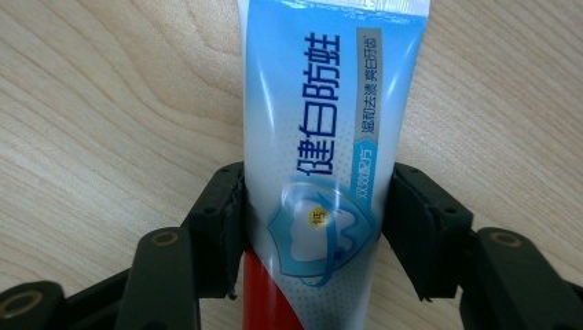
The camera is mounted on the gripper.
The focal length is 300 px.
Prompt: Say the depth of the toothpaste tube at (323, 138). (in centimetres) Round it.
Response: It's roughly 8 cm from the lens.

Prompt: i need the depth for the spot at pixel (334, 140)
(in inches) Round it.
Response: It's roughly 3 in from the lens.

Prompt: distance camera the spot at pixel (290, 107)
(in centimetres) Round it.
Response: I'd say 8 cm.

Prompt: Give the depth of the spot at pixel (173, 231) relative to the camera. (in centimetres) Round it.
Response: The depth is 7 cm.

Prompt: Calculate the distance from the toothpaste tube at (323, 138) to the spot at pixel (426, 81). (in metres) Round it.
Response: It's about 0.05 m.

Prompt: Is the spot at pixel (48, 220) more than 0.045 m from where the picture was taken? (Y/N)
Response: Y

